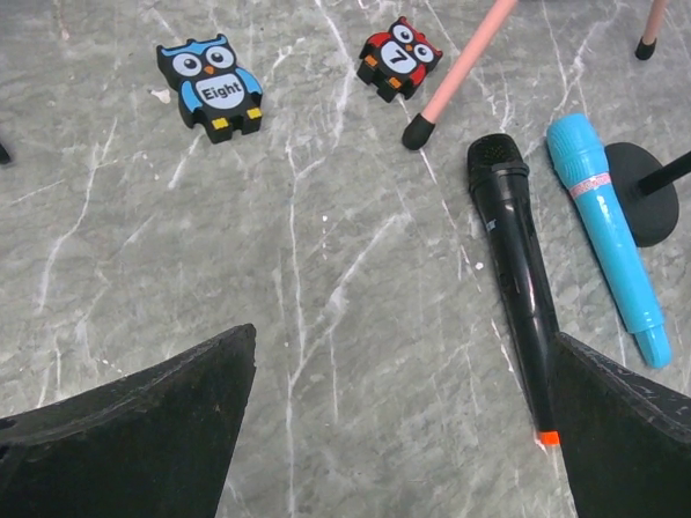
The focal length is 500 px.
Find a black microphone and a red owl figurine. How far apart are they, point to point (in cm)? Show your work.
Black microphone: at (498, 168), depth ≈ 38.2 cm
Red owl figurine: at (398, 57), depth ≈ 40.9 cm
Difference in the image plane ≈ 12.4 cm
Depth difference = 40.9 - 38.2 = 2.7 cm
Distance = √(difference in the image plane² + depth difference²) = √(12.4² + 2.7²) = 12.7 cm
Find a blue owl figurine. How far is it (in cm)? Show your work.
Pixel: (218, 89)
Opposite edges: (191, 39), (234, 129)
Span in the image = √((234 - 191)² + (129 - 39)²) = 100 px
True span ≈ 6.8 cm
Depth = focal length · true span / span in the image = 500 · 6.8 / 100 = 34.0 cm
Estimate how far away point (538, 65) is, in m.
0.506
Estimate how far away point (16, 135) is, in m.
0.296
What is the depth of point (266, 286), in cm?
33.0
